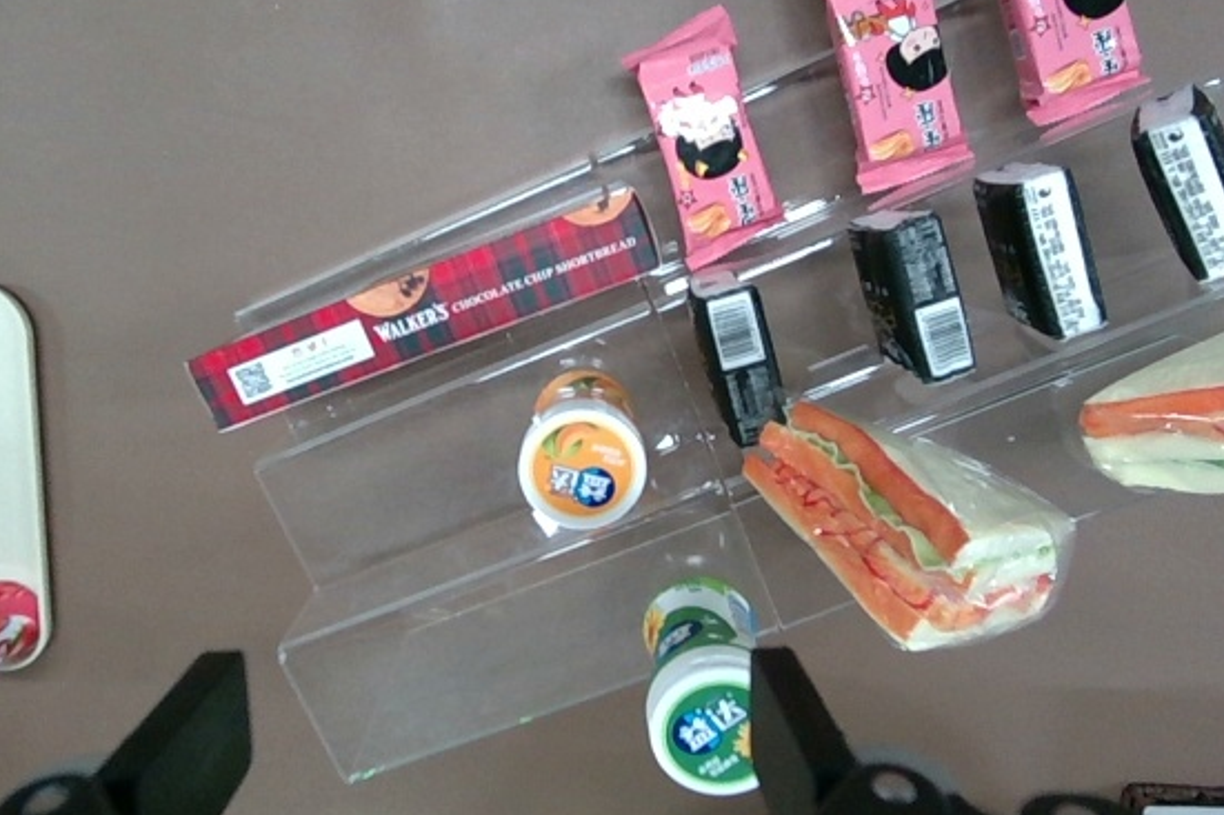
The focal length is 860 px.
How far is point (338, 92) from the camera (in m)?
0.506
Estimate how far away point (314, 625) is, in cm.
43.7
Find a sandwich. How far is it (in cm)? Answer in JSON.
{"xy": [942, 549], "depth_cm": 28.1}
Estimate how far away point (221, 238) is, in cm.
52.7
